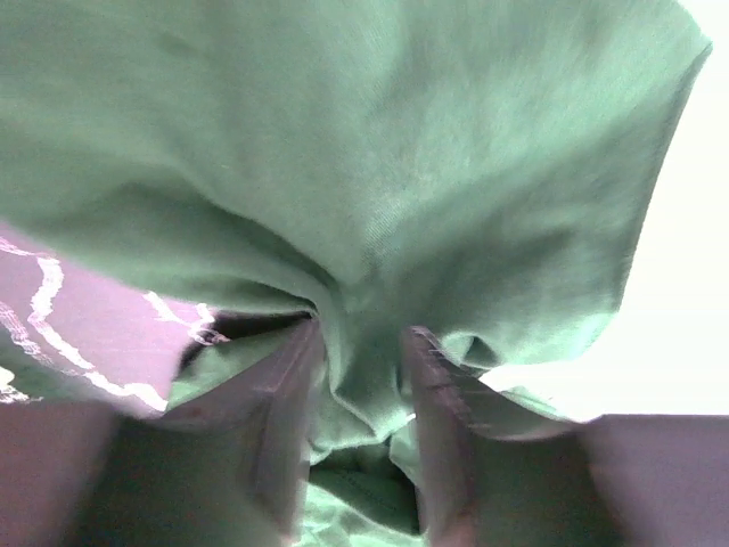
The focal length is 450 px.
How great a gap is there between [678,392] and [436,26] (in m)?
0.23

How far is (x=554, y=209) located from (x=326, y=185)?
7.8 cm

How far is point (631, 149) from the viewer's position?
0.14 meters

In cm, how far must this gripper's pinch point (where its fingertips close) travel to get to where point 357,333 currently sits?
2.5

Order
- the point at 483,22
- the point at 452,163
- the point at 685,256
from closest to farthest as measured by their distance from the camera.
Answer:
the point at 483,22 < the point at 452,163 < the point at 685,256

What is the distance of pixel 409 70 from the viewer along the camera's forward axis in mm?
126

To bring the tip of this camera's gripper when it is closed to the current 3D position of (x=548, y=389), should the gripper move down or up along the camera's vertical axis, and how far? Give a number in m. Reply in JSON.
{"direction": "down", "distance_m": 0.037}

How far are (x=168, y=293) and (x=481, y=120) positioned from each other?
125mm

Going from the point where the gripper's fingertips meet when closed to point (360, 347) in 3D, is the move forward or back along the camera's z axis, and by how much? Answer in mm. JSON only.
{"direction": "forward", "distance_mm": 26}

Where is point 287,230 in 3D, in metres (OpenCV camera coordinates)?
(-0.027, -0.016, 0.152)

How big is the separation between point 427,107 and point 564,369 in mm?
149

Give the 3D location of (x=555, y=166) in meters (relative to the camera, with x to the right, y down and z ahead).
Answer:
(0.062, -0.036, 0.145)

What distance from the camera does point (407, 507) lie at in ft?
0.78

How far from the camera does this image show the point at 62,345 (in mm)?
186

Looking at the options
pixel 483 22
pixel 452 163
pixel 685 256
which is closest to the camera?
pixel 483 22

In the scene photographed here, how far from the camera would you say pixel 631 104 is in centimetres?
13.2

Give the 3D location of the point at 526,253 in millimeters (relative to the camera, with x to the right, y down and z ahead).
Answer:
(56, -8, 155)

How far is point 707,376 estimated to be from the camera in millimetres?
227

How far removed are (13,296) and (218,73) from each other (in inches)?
4.90

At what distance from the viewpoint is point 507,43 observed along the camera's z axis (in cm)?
12.1

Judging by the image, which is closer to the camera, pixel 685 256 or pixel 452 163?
pixel 452 163

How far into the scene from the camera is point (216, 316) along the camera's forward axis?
0.18 m

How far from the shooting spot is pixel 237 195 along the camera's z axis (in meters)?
0.14

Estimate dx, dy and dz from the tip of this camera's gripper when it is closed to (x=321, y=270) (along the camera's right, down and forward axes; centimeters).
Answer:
(-1.4, -2.2, 1.2)

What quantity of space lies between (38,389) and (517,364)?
209 millimetres

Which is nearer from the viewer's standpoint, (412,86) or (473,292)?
(412,86)

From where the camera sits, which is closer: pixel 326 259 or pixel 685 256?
pixel 326 259
